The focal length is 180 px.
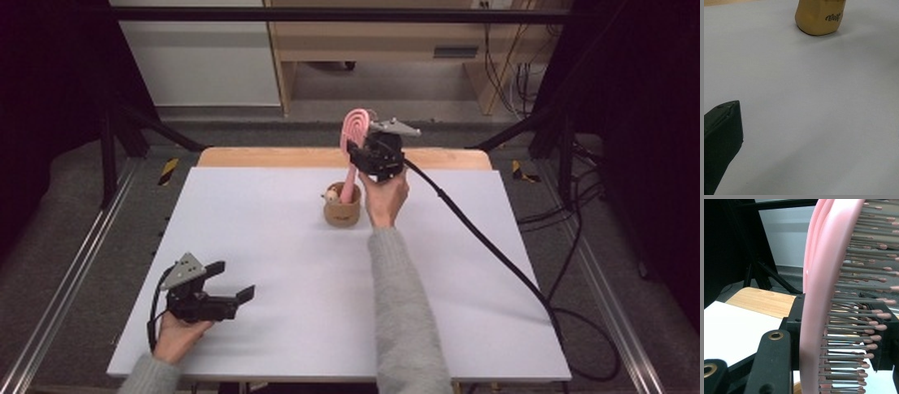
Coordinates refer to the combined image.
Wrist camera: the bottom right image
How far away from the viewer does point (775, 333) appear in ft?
0.249

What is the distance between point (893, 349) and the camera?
0.075 metres

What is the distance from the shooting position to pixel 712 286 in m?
1.442

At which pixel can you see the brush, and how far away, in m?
(827,275), 0.056 m

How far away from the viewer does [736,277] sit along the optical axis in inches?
61.82

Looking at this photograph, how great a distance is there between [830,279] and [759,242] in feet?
4.602

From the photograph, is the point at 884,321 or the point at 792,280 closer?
the point at 884,321

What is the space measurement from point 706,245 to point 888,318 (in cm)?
143.5

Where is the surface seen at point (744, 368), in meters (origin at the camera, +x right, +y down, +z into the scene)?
(-0.021, 0.027, 0.069)

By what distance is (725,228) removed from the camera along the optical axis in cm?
132.9

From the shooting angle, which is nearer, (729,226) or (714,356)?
(714,356)

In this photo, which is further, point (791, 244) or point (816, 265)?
point (791, 244)

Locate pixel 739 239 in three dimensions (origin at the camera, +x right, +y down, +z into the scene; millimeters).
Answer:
(-460, -424, 1379)

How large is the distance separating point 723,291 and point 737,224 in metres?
0.687

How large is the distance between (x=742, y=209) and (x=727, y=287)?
0.755 metres

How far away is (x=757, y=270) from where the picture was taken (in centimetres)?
151.5

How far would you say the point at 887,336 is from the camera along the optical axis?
0.075 meters

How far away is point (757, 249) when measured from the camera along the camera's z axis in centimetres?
141.9
